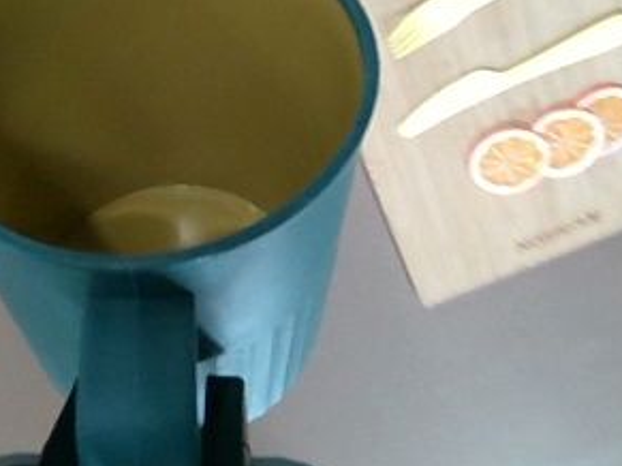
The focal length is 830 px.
When you look at this photo, can you tell me which of the two, point [323, 424] or point [304, 261], is positioned farther away from the camera that took it?
[A] point [304, 261]
[B] point [323, 424]

B

Let me know the depth of point [526, 223].
[A] 120 centimeters
[B] 39 centimeters
[C] 68 centimeters
[D] 22 centimeters

C

Now find how far point [526, 223] is from point [496, 86].
[A] 28 centimeters
[B] 13 centimeters

B

Point [496, 86] further away than point [122, 99]?
[A] No
[B] Yes

B

Point [340, 71] and point [443, 103]: which of them is farther from the lens?
[A] point [340, 71]
[B] point [443, 103]

B

How far is point [122, 99] away from point [340, 71]?
[A] 6 centimeters
[B] 13 centimeters
[C] 28 centimeters

A

Find the distance between point [323, 424] and point [304, 261].
[A] 66 centimeters
[B] 124 centimeters
[C] 235 centimeters
[D] 443 centimeters

A

